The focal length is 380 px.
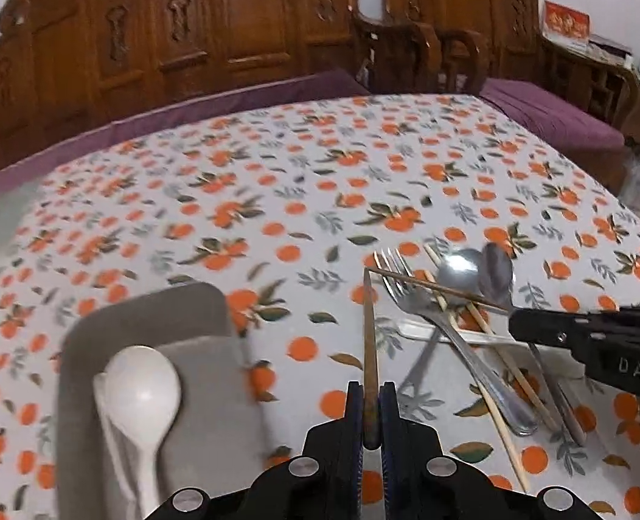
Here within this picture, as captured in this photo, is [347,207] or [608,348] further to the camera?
[347,207]

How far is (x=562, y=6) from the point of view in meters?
1.129

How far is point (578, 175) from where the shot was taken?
0.450 metres

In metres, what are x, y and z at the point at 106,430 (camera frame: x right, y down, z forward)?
(-0.146, 0.105, 0.200)

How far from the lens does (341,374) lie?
9.52 inches

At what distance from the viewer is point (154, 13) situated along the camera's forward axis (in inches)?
37.93

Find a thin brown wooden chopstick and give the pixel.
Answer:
(370, 350)

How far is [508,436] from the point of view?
19.4 centimetres

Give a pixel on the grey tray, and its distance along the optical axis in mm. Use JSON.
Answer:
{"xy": [202, 313], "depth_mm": 247}

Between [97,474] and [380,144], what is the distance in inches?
19.15

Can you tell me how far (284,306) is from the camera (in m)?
0.288

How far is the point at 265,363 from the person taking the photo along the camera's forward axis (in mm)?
251

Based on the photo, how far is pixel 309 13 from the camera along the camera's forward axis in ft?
3.539

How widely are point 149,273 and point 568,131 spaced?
1.068 m

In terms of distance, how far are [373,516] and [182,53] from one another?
4.299ft

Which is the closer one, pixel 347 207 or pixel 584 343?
pixel 584 343

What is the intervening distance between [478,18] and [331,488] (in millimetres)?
1603

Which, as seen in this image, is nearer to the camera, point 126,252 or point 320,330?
point 320,330

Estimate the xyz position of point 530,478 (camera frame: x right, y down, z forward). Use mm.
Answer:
(124, 131, 171)
